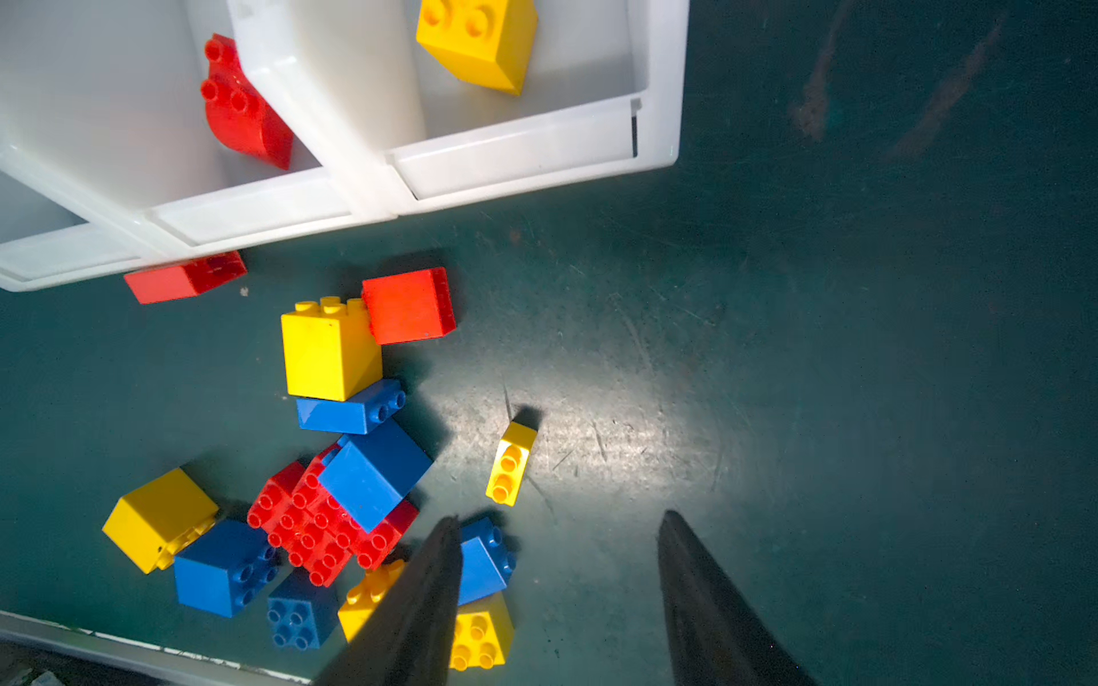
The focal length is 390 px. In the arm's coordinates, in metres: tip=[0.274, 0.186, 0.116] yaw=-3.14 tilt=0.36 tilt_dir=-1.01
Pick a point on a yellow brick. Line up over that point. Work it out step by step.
Yellow brick: at (476, 41)
Going straight down, the gripper lands at: (586, 391)
Offset right in the picture ≈ -0.039 m
Offset up in the picture ≈ 0.136 m
Picture right, in the arm's axes = (cos(yaw), sin(yaw)) = (cos(-3.14), sin(-3.14)) = (-1.000, -0.002)
Picture up, in the arm's axes = (-sin(yaw), cos(yaw)) = (0.002, -1.000)
Move = offset right * picture right + offset up * picture up = -0.039 * (-1.000, -0.002) + 0.136 * (0.002, -1.000) = (0.039, -0.136) m
Target = tip + move = (0.274, 0.186) + (0.039, -0.136) = (0.313, 0.050) m
Distance to move = sqrt(0.039^2 + (-0.136)^2) = 0.141 m
Lined up before the move (within 0.02 m)? 0.141 >= 0.02, so no
